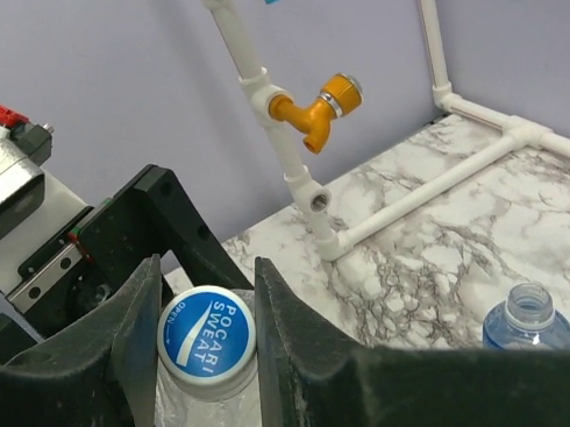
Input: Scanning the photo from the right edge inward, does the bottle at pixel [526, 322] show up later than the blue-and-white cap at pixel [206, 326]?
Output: no
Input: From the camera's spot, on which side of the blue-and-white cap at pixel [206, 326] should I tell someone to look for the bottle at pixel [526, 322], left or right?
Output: right
